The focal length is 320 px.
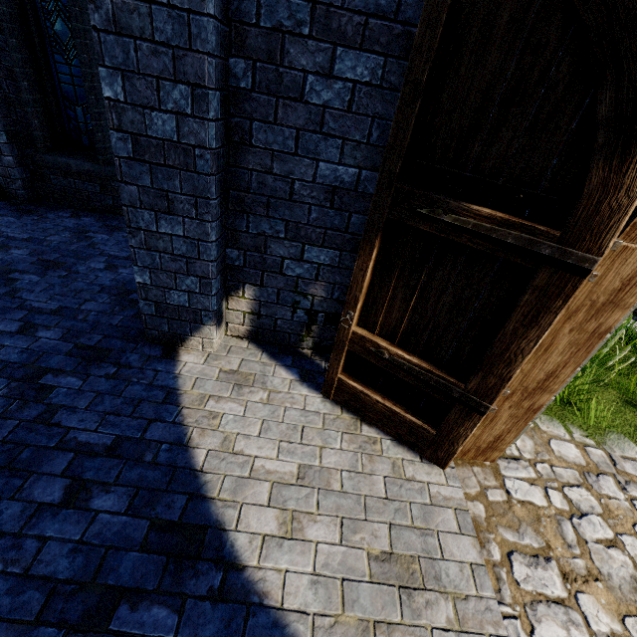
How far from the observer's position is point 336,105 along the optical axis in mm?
2455

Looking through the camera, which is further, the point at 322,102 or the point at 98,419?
the point at 98,419

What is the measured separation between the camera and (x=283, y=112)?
250cm

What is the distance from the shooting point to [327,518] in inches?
93.9

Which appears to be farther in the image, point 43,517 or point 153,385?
point 153,385

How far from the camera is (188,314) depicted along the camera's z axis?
129 inches

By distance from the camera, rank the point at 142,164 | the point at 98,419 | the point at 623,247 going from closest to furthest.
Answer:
the point at 623,247
the point at 142,164
the point at 98,419

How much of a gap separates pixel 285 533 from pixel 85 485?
4.83 feet

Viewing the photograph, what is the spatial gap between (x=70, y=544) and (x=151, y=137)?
2.81 m

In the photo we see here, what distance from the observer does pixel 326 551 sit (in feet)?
7.24

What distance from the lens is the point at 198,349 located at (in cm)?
356

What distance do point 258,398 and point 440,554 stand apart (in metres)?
1.94

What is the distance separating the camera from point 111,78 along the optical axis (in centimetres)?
219

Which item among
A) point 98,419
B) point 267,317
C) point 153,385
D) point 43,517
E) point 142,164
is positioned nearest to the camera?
point 43,517

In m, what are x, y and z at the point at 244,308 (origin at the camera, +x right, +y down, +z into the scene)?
(-0.83, -0.12, 3.57)

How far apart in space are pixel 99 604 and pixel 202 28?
350cm

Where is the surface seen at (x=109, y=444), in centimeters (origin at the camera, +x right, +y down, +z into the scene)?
(-166, 101, 254)

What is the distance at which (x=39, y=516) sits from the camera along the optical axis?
2084 mm

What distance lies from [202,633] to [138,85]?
136 inches

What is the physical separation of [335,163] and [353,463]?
2579 mm

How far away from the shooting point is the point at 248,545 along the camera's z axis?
2154 mm

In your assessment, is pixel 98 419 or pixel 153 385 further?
pixel 153 385

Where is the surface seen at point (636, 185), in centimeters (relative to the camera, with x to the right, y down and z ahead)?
(149, -62, 149)
